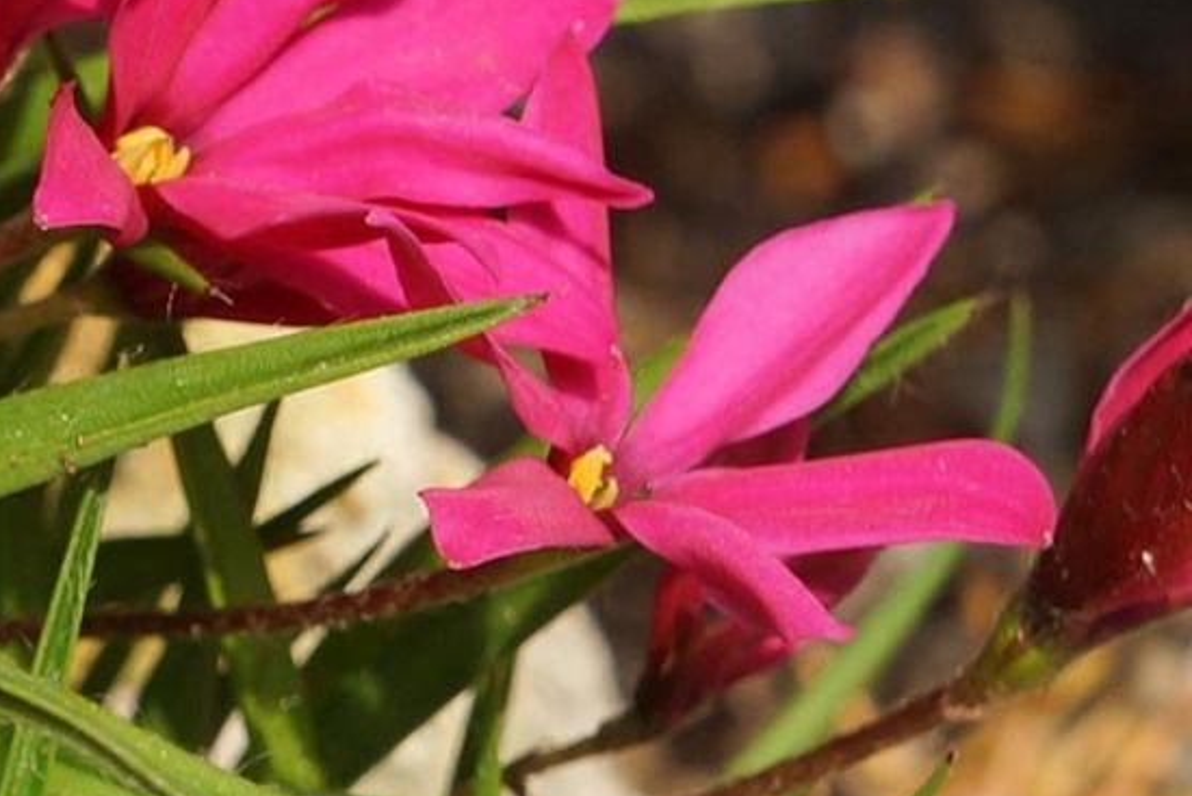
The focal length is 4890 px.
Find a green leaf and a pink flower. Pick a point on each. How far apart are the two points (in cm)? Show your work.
Green leaf: pixel (50, 441), depth ≈ 20.0 cm
Pink flower: pixel (746, 439), depth ≈ 21.5 cm
Difference in the image plane ≈ 3.1 cm
Depth difference = 21.5 − 20.0 = 1.5 cm
Distance = √(difference in the image plane² + depth difference²) = √(3.1² + 1.5²) = 3.4 cm
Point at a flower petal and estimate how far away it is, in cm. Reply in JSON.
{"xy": [878, 497], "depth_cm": 20.4}
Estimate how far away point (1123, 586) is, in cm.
20.6
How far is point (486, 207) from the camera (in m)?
0.20
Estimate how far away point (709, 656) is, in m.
0.22
